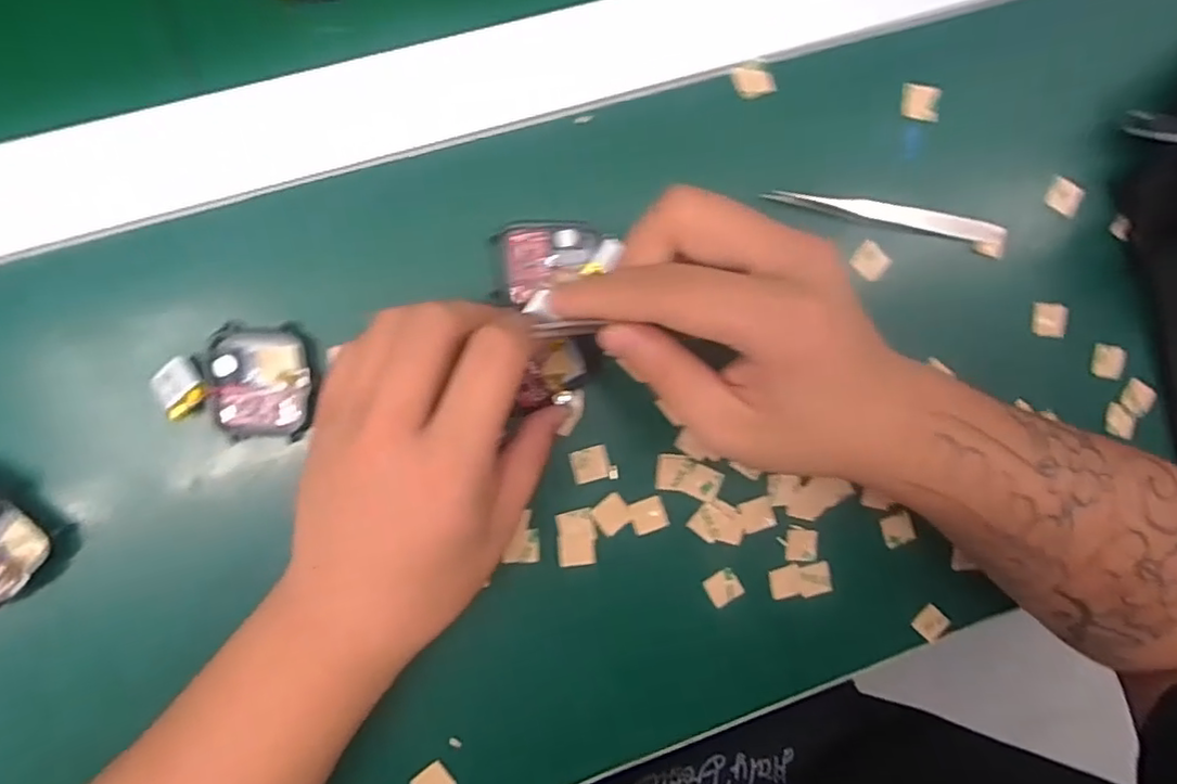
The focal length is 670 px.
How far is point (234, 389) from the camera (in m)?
0.266
